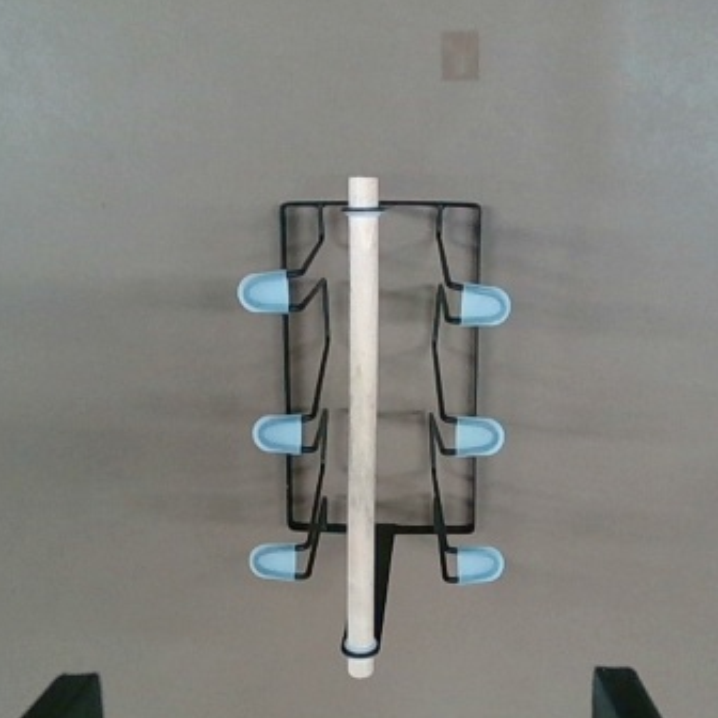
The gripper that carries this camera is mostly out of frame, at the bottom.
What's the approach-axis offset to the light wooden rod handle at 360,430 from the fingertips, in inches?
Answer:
9
